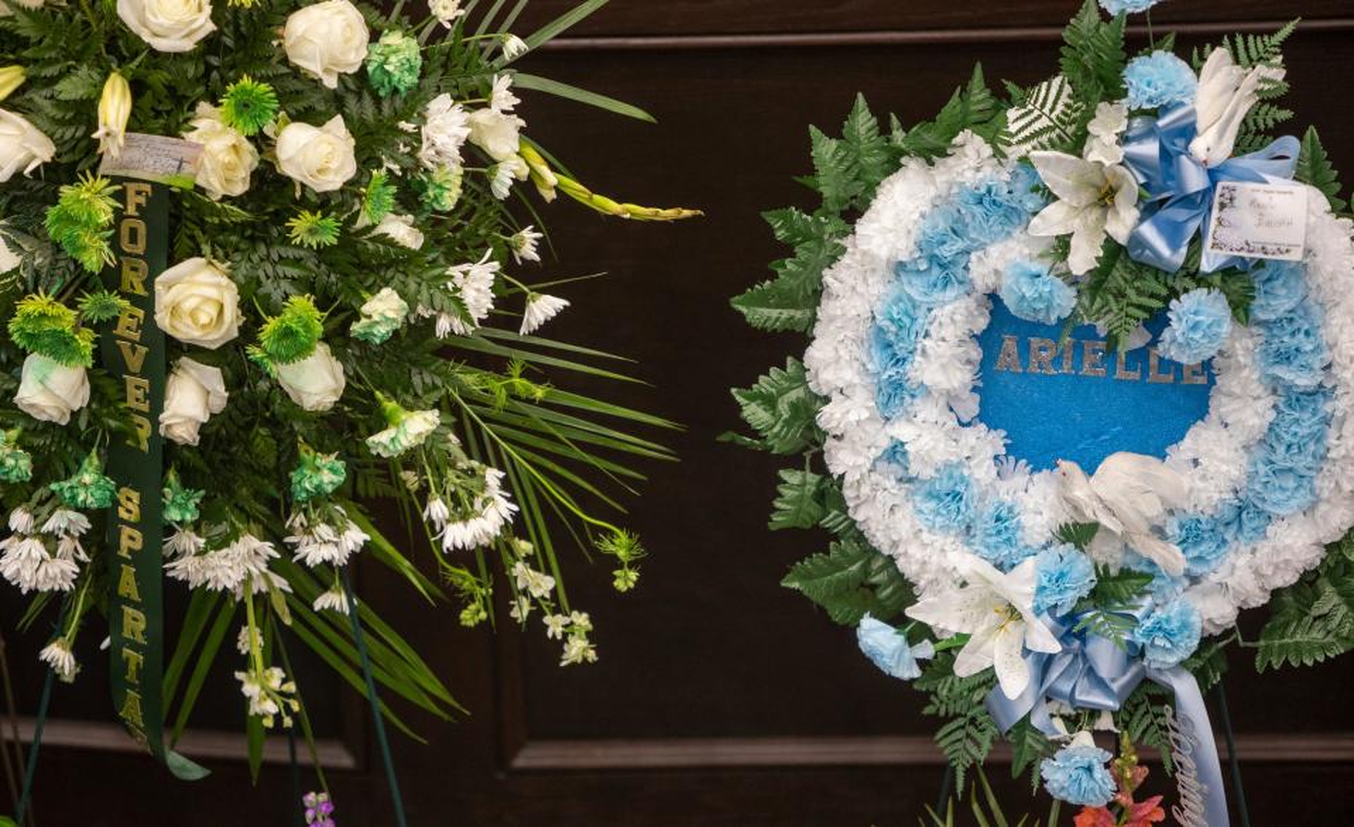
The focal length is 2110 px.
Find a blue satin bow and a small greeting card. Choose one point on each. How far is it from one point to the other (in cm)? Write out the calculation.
Blue satin bow: at (1188, 185), depth ~ 185.7 cm
Small greeting card: at (1258, 220), depth ~ 185.5 cm
Difference in the image plane ~ 6.9 cm
Depth difference = 185.7 - 185.5 = 0.2 cm
Total distance = sqrt(difference in the image plane**2 + depth difference**2) = sqrt(6.9**2 + 0.2**2) = 6.9 cm
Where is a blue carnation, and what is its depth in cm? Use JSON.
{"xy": [1293, 349], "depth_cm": 190.5}
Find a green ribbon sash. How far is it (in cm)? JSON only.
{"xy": [139, 469], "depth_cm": 176.1}
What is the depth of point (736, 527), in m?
2.521
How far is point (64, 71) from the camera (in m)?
1.727
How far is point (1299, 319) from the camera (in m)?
1.904
